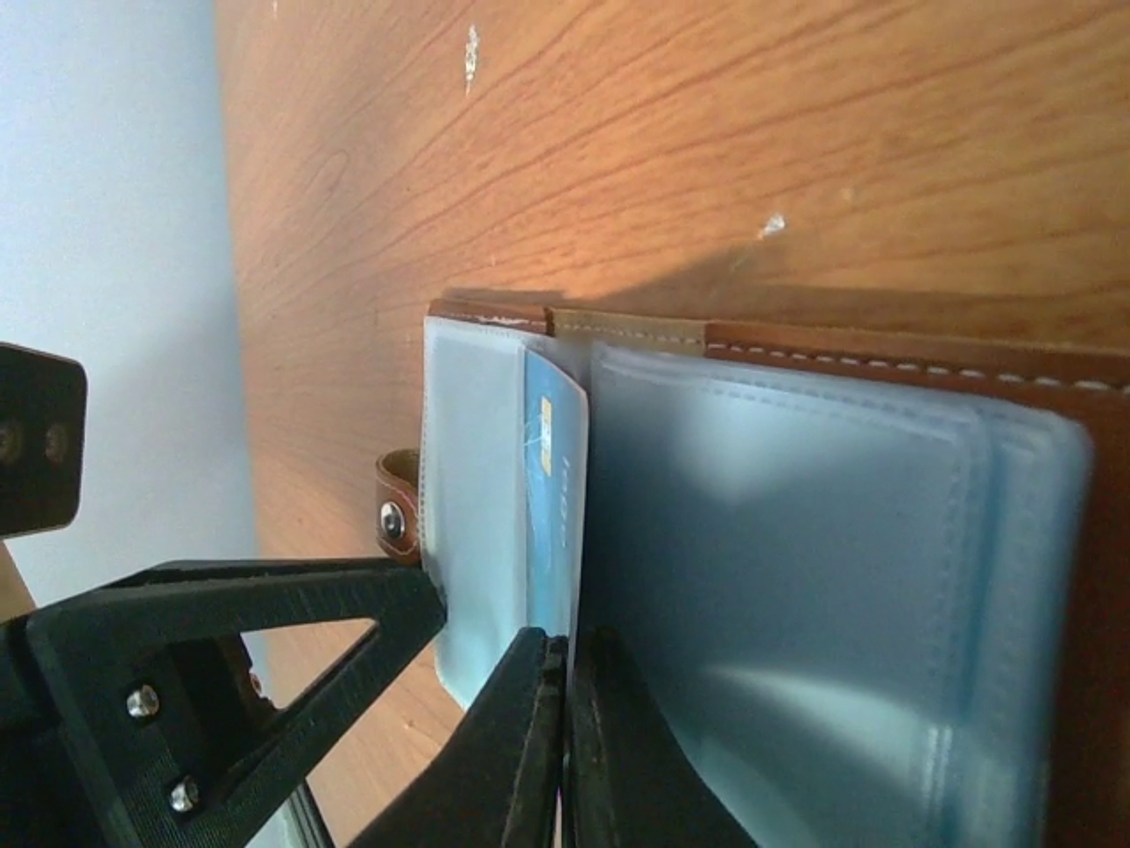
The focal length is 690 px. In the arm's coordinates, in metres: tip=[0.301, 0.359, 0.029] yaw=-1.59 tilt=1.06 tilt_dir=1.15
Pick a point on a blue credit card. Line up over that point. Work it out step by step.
Blue credit card: at (555, 398)
Where the gripper would land: (652, 633)
Error right in the image ≈ -0.019 m
Error up in the image ≈ 0.034 m
Image right, in the arm's axes = (cos(yaw), sin(yaw)) = (cos(-1.59), sin(-1.59)) = (-0.019, -1.000)
Image up, in the arm's axes = (-sin(yaw), cos(yaw)) = (1.000, -0.019)
Move = error right · image right + error up · image up = -0.019 · (-0.019, -1.000) + 0.034 · (1.000, -0.019) = (0.034, 0.018) m
Target = tip + move = (0.301, 0.359) + (0.034, 0.018) = (0.335, 0.377) m
Length of the move = √(0.034² + 0.018²) = 0.038 m
Lined up already (within 0.02 m)? 0.038 ≥ 0.02, so no
